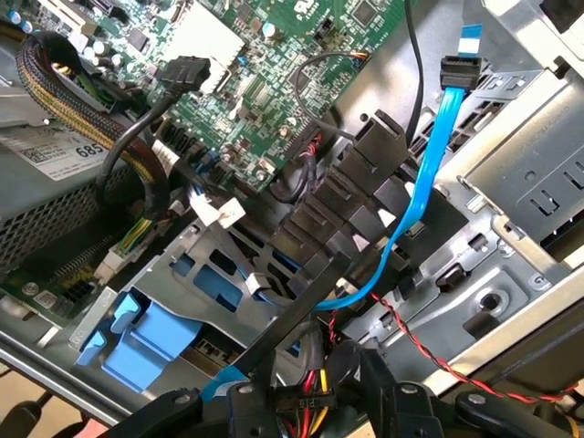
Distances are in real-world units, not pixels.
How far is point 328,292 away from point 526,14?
0.492 ft

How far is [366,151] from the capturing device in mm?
193

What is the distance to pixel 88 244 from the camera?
241 millimetres

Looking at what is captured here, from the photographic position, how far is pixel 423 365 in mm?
165

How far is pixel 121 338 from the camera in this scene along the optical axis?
182 mm

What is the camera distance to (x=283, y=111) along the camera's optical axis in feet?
0.866

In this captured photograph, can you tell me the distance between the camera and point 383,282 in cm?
20.4

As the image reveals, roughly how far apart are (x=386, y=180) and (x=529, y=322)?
95 millimetres

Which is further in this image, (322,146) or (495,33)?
(322,146)

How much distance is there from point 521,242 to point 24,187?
0.218 metres

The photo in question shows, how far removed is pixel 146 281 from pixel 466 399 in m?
0.142

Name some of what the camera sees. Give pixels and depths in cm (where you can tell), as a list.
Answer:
- drive cage [205, 243]: 23.0 cm
- thin red-and-black wire [406, 330]
- blue cable [427, 172]

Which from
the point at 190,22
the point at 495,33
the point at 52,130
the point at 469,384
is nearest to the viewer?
the point at 469,384

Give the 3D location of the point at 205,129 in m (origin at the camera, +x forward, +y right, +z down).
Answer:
(0.274, -0.066, -0.072)

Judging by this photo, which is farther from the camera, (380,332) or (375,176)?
(380,332)

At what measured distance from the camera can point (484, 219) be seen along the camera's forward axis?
193mm

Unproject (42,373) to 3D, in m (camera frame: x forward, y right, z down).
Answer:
(0.177, -0.124, 0.075)

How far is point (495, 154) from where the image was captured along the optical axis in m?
0.182
